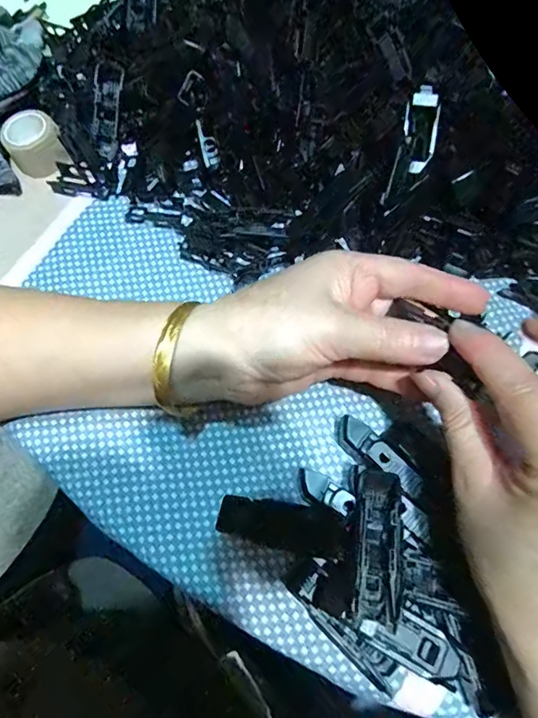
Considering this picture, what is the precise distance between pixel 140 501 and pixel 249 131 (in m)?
0.238

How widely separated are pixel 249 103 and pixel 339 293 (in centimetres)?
16.7

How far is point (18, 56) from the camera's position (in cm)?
32.3

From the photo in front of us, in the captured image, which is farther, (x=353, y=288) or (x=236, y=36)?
(x=236, y=36)

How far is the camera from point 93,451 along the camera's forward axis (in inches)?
10.03

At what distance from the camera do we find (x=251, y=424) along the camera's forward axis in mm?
261

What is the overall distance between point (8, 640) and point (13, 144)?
391 millimetres

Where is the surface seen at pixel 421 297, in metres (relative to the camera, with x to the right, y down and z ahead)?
(0.073, -0.029, 0.215)

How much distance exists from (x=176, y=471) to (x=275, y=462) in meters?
0.055

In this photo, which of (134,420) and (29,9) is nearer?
(134,420)

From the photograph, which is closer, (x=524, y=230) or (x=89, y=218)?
(x=524, y=230)

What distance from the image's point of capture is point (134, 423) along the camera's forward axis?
0.260 meters

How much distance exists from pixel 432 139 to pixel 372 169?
3.9 cm

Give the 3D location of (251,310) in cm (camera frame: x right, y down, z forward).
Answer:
(-0.7, -2.0, 18.8)

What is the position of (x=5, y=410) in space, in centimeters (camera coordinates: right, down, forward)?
(-13.6, 2.6, 23.3)

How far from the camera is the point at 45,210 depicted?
0.314 meters

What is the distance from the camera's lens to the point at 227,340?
18.8cm

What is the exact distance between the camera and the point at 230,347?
0.187 metres

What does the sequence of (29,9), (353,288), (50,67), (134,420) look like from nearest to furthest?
(353,288) < (134,420) < (50,67) < (29,9)

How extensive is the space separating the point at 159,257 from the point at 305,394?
0.447 feet

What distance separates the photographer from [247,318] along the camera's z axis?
188mm

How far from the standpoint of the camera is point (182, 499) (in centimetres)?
24.5

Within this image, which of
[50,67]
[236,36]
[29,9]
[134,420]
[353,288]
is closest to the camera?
[353,288]
